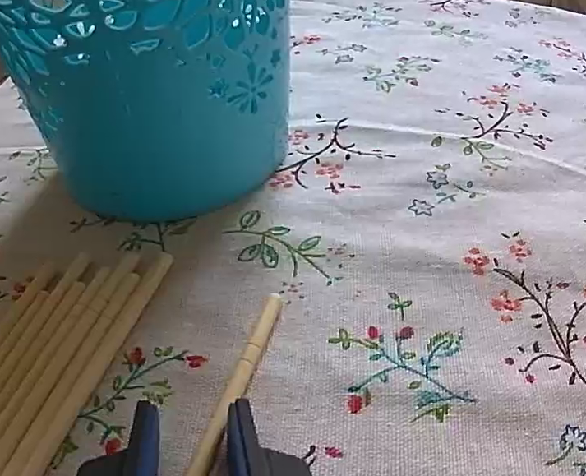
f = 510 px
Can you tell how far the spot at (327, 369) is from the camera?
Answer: 5.4 in
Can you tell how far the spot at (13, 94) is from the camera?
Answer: 10.7 in
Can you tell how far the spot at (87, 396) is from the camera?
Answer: 5.1 in
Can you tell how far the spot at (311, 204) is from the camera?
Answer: 7.3 in
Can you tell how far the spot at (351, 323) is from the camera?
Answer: 5.8 in
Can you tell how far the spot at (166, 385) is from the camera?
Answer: 5.3 in
